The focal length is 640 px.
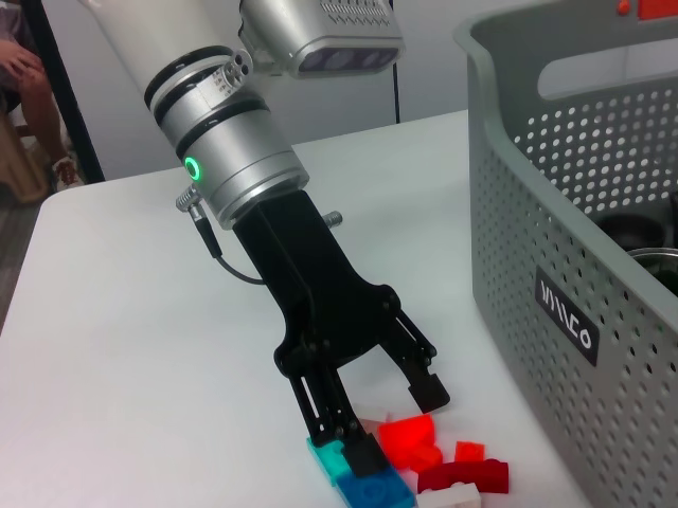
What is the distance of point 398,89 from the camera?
0.860 meters

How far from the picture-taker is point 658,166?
1.567 feet

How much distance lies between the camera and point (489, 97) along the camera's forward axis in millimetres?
332

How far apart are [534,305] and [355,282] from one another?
9.4 centimetres

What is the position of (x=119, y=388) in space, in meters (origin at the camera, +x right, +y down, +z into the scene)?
(-0.155, 0.090, 0.444)

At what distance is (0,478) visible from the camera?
0.392m

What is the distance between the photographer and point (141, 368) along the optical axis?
1.503ft

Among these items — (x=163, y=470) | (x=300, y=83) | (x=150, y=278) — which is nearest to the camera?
(x=163, y=470)

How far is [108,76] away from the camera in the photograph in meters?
0.753

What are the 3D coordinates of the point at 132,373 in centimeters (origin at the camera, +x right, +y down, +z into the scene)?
(-14.9, 8.2, 45.5)

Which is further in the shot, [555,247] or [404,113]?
[404,113]

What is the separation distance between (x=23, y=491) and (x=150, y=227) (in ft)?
0.937

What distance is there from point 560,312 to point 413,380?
0.106 metres

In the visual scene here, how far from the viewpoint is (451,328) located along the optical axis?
45.3cm

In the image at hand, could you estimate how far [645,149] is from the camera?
18.44 inches

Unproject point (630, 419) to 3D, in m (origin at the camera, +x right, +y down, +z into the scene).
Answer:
(0.117, 0.067, 0.266)

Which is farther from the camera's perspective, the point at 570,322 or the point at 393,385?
the point at 393,385

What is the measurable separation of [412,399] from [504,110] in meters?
0.198

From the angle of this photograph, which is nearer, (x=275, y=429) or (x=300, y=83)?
(x=275, y=429)

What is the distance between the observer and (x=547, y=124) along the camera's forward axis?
0.439m

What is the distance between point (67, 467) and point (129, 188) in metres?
0.355

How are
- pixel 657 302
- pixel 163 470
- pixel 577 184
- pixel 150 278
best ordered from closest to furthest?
pixel 657 302
pixel 163 470
pixel 577 184
pixel 150 278

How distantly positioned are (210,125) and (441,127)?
438 millimetres
